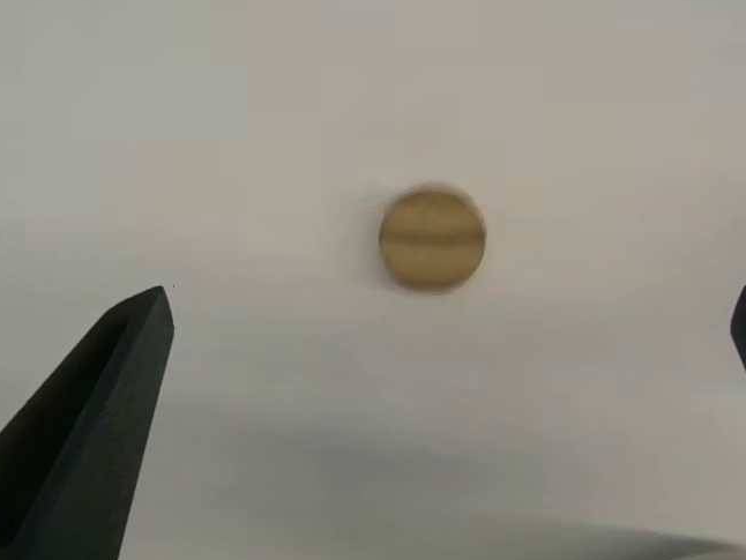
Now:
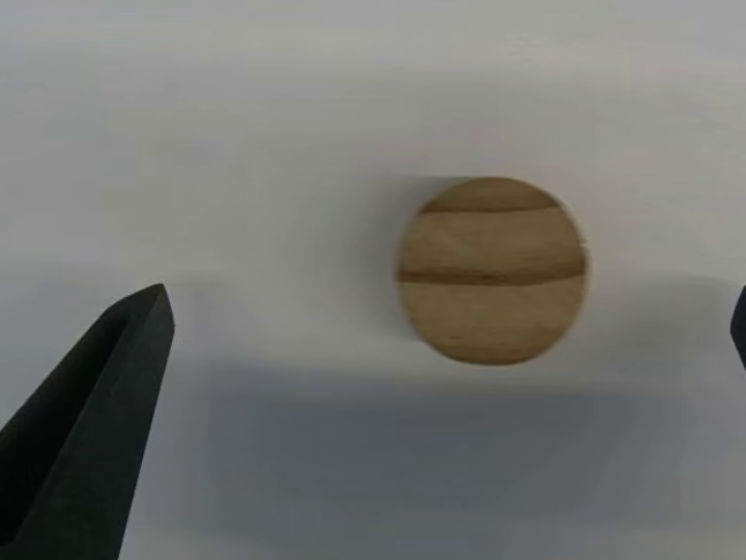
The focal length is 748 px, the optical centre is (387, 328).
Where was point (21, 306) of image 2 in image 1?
[145, 252]
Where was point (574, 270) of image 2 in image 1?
[482, 234]
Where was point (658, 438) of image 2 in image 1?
[535, 358]
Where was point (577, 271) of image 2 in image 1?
[484, 235]
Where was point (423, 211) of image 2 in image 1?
[401, 196]
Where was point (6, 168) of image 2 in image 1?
[151, 166]
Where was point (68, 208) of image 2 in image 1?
[186, 193]
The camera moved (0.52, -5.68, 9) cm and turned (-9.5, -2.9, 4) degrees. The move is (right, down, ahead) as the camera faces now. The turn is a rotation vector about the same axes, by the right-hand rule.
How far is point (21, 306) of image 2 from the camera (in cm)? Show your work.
Same point in image 1: (145, 252)
Lens distortion: small
Without the rotation = (145, 252) rotated by (9.5, 2.9, -4) degrees = (171, 142)
Disparity in y = 142 - 306 = -164 px
Pixels from centre = 142 - 328 = -186 px
Depth = (focal length * move down - pixels from centre * move ahead) / disparity = (748 * (-5.68) - (-186) * 9) / (-164) = (-4248.64 - (-1674)) / (-164) = -2574.64 / (-164) = 15.7 cm
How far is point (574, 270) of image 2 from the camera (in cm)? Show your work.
Same point in image 1: (482, 234)
Lens distortion: small
Without the rotation = (482, 234) rotated by (9.5, 2.9, -4) degrees = (513, 95)
Disparity in y = 95 - 270 = -175 px
Pixels from centre = 95 - 328 = -233 px
Depth = (focal length * move down - pixels from centre * move ahead) / disparity = (748 * (-5.68) - (-233) * 9) / (-175) = (-4248.64 - (-2097)) / (-175) = -2151.64 / (-175) = 12.3 cm
